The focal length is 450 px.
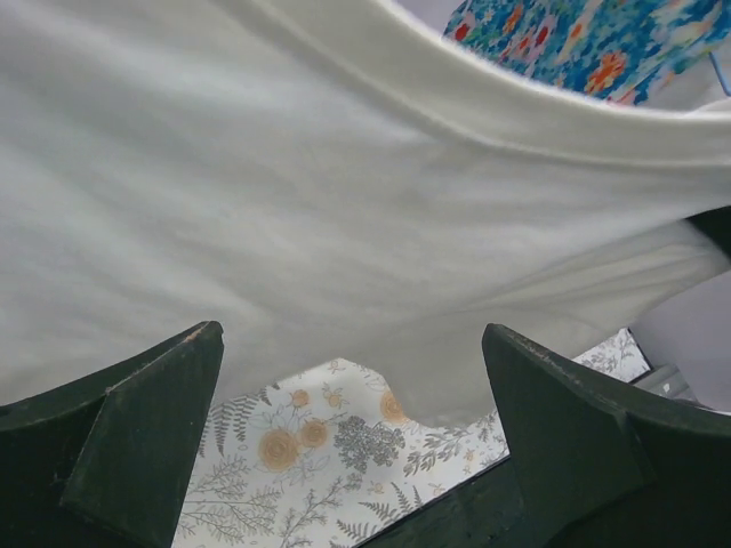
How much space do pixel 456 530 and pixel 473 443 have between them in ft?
0.329

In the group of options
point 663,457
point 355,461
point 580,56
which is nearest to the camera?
point 663,457

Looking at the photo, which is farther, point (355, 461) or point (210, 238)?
point (355, 461)

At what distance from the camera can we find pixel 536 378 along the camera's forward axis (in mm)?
106

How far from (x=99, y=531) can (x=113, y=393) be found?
2.5 centimetres

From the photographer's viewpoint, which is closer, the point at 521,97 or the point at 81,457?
the point at 81,457

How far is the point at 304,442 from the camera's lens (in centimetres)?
46.8

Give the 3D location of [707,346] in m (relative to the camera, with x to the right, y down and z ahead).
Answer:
(0.578, 0.112, 0.728)

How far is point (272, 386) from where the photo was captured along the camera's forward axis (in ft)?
1.571

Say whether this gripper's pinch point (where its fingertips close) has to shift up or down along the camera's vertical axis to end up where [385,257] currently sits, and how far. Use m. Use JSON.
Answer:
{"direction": "up", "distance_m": 0.027}

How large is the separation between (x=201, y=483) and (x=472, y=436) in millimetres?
320

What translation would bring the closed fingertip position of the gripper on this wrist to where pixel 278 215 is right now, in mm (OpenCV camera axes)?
(-32, -45, 42)

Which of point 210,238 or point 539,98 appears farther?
point 210,238

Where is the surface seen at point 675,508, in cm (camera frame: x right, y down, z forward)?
(4.5, 3.2, 6.2)

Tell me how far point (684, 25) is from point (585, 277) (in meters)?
0.255

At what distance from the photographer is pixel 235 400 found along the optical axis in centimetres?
45.8

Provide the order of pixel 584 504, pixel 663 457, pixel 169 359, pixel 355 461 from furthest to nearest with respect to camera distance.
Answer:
pixel 355 461
pixel 169 359
pixel 584 504
pixel 663 457

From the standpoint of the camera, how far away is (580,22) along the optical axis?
0.420 metres

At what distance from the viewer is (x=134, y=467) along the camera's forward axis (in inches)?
3.61

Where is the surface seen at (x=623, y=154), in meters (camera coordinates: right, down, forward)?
(0.091, -0.042, 0.151)

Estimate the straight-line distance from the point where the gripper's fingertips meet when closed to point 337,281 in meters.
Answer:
0.065

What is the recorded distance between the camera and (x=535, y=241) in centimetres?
18.7

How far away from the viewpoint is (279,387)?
48.2 centimetres

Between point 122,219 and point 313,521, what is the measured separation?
0.370m

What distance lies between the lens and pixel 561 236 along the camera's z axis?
18.5 cm

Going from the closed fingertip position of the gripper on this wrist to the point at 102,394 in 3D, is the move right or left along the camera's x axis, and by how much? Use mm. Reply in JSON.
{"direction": "left", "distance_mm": 47}

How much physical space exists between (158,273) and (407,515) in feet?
1.319
